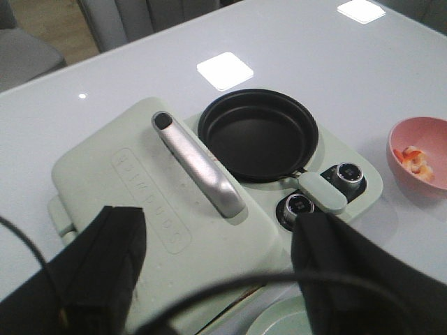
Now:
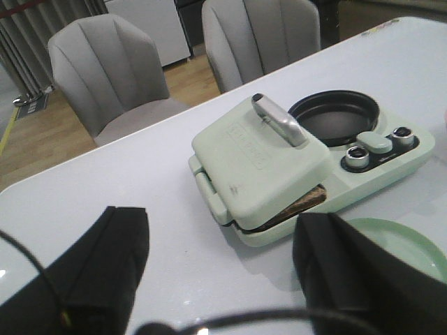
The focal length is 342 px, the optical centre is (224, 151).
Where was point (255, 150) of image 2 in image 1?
[163, 212]
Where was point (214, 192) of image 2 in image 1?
hidden
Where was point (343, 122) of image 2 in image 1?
[271, 138]
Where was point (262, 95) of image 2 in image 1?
[170, 120]
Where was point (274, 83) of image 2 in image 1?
[172, 48]
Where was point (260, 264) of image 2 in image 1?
out of view
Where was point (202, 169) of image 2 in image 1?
[72, 228]
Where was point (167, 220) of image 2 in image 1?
hidden
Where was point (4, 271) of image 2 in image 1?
out of view
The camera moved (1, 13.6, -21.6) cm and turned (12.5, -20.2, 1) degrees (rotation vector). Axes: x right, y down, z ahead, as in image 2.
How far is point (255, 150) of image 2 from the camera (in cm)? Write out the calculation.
Match in image 1: (163, 212)
Lens distortion: small
Corrected for the turn = (163, 212) rotated by (-12.5, 20.2, -1) degrees = (287, 294)
Shift in y = 294 - 150 = 144 px
Pixels from centre = 294 - 151 = 143 px
Depth = (focal length * move down - pixels from centre * move ahead) / shift = (342 * 13.6 - 143 * (-21.6)) / 144 = (4651.2 - (-3088.8)) / 144 = 7740 / 144 = 53.8 cm
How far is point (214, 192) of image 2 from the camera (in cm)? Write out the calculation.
Match in image 1: hidden, so can't triangulate
Depth by eye ≈ 54.4 cm
